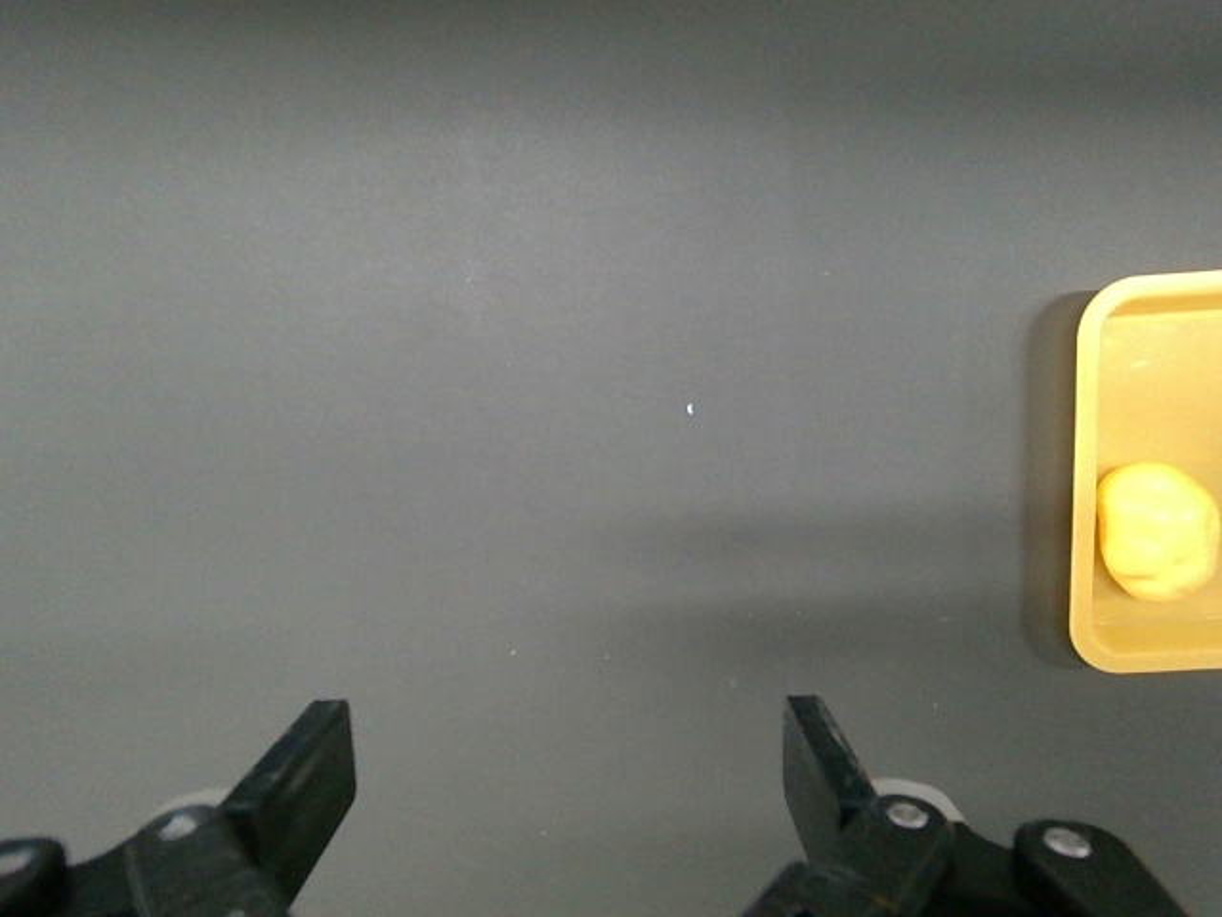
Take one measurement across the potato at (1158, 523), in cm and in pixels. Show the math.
True span ≈ 9.1 cm
Edge pixels: (1158, 463), (1158, 600)
Apparent span = 600 - 463 = 137 px
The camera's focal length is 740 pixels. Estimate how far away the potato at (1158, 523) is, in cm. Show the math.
Depth = focal length * true span / apparent span = 740 * 9.1 / 137 = 49.2 cm
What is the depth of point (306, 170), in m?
0.490
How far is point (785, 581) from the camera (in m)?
0.523
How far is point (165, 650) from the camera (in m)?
0.541
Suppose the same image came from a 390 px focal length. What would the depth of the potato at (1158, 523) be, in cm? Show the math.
Depth = focal length * true span / apparent span = 390 * 9.1 / 137 = 25.9 cm
